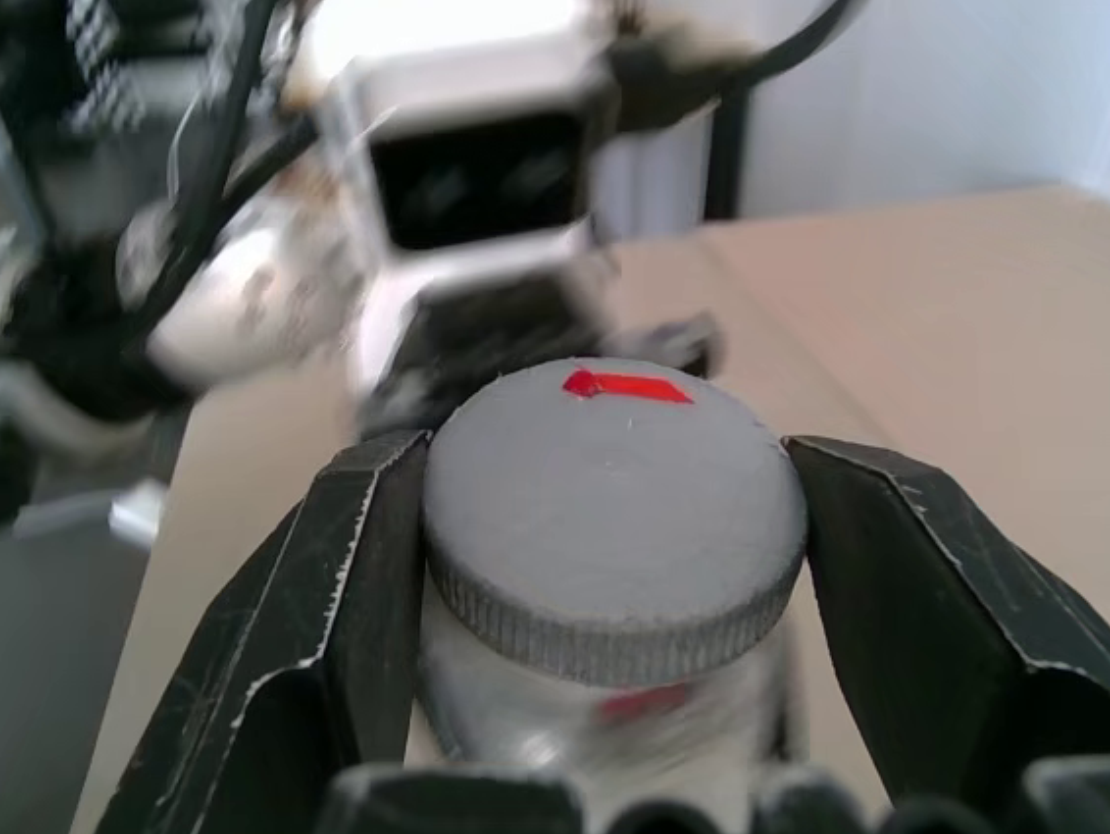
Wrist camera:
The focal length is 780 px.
Estimate the camera's range to the grey lid at x=618, y=536. (Unit: centimeters) Round it. Number only.
9
What's the grasp width for the grey lid at x=618, y=536 in centimeters? Round it. Number only.
4
